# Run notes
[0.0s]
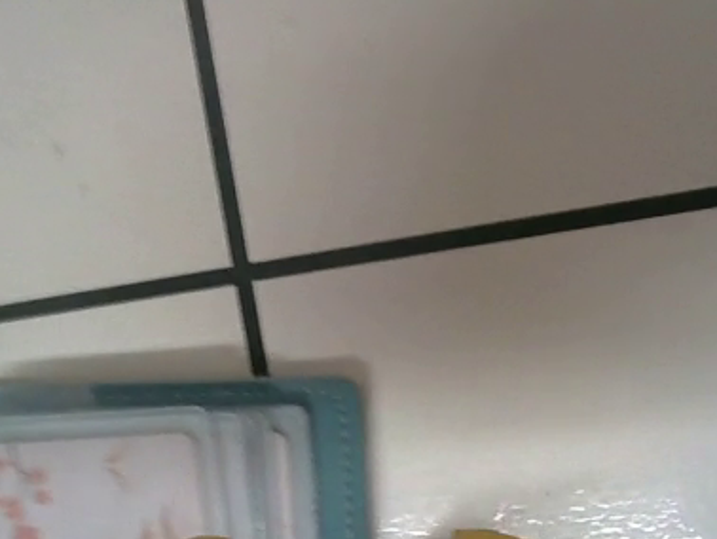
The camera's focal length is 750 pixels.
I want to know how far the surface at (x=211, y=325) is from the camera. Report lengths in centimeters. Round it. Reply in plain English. 16 cm from the camera.
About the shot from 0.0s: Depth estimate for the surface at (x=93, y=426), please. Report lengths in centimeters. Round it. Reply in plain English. About 16 cm from the camera.
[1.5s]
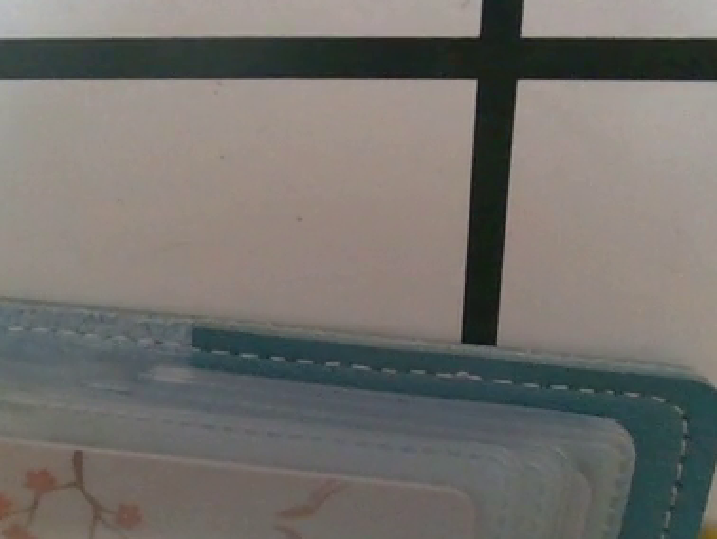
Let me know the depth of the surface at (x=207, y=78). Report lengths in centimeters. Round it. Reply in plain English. Roughly 8 cm from the viewpoint.
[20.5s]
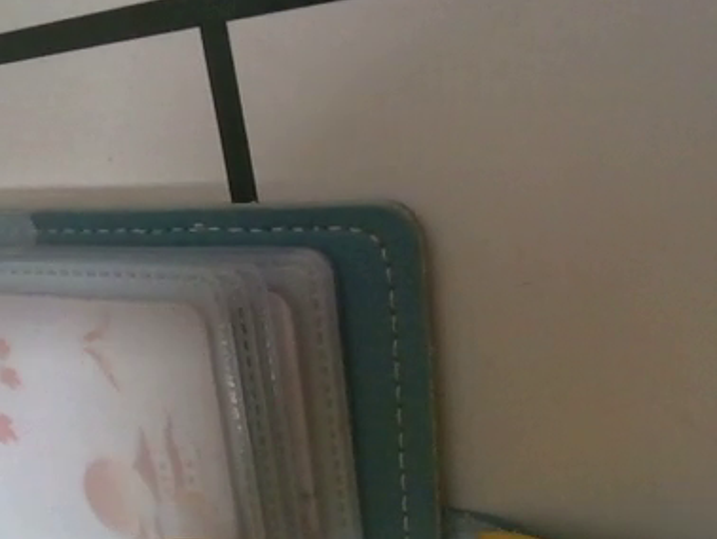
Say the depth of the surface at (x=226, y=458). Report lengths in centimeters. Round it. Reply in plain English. It's 9 cm away.
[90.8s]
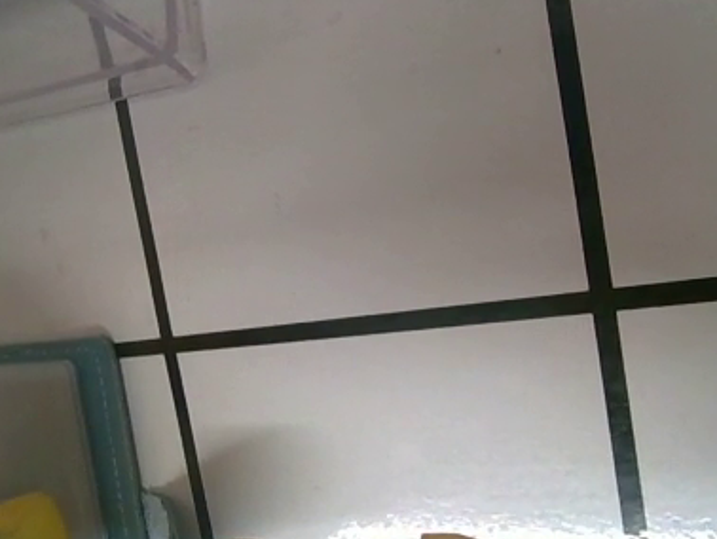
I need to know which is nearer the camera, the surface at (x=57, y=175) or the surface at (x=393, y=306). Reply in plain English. The surface at (x=393, y=306), by the look of it.
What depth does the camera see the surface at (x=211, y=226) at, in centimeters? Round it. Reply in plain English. Roughly 17 cm from the viewpoint.
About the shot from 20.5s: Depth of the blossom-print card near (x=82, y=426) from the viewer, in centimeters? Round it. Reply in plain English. 10 cm, roughly.
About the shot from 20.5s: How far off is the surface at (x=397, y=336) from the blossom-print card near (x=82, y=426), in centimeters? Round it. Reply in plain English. About 5 cm apart.
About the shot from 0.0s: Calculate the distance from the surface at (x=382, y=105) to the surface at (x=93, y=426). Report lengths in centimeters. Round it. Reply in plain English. I'd say 9 cm.
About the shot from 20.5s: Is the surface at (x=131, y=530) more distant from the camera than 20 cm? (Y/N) N.
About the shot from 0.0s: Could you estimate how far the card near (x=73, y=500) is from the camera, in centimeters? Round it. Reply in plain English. Maybe 16 cm.
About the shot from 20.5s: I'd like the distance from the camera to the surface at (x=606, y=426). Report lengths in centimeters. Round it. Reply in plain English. Roughly 9 cm.
